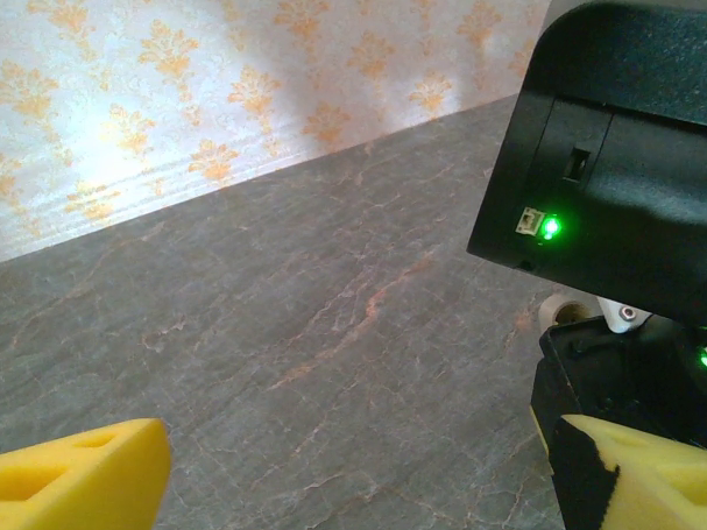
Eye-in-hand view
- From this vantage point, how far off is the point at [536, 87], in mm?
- Around 91 millimeters.
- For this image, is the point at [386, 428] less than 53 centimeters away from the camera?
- yep
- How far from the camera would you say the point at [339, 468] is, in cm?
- The camera is 26.8 centimeters from the point at [339, 468].
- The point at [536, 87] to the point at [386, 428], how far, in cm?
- Just about 23.6 centimeters.
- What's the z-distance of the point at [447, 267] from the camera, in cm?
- Estimated at 38.4 centimeters.
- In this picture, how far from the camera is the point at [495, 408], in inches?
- Looks like 11.1 inches.
